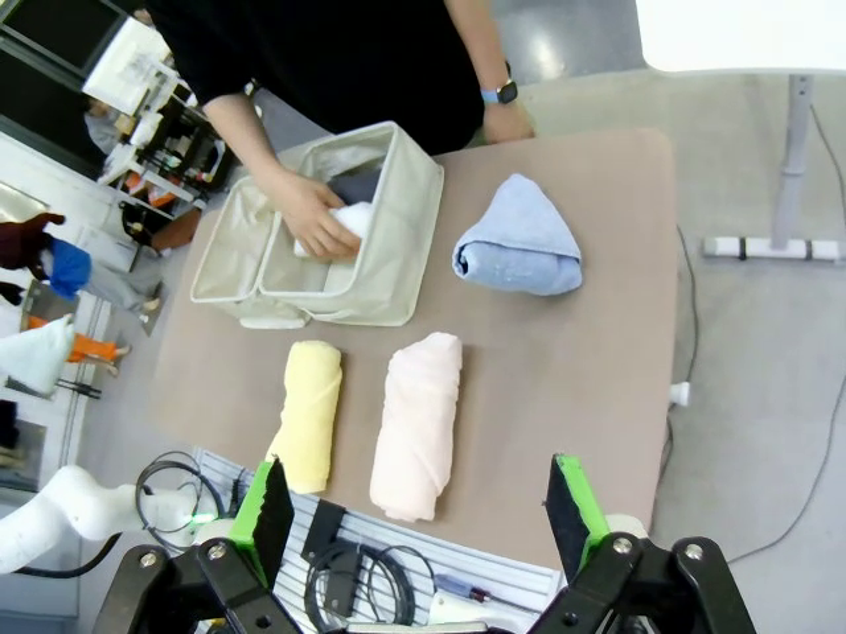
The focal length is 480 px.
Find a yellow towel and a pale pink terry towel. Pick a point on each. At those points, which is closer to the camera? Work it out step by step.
Yellow towel: at (300, 443), depth ≈ 68.2 cm
Pale pink terry towel: at (413, 465), depth ≈ 56.8 cm
Comparison: 56.8 < 68.2
Closer: pale pink terry towel
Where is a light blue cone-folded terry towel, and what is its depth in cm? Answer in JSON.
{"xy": [521, 247], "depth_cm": 50.8}
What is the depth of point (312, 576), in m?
0.83
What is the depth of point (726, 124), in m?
1.38
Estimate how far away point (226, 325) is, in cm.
99.7
